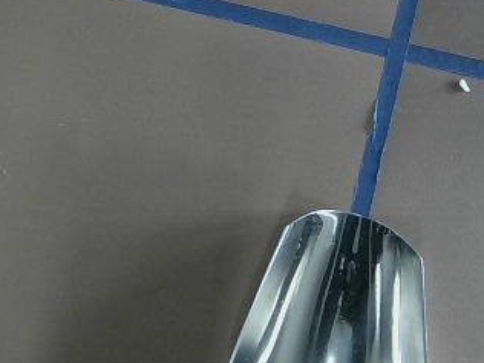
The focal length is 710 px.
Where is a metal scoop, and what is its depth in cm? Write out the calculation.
Position in the image: (328, 346)
Opposite edges: (238, 340), (426, 340)
Apparent size = 426 - 238 = 188 px
Actual size ≈ 9.2 cm
Depth = focal length · actual size / apparent size = 710 · 9.2 / 188 = 34.7 cm
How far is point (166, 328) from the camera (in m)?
0.359
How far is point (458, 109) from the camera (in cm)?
37.3
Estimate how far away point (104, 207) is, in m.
0.366
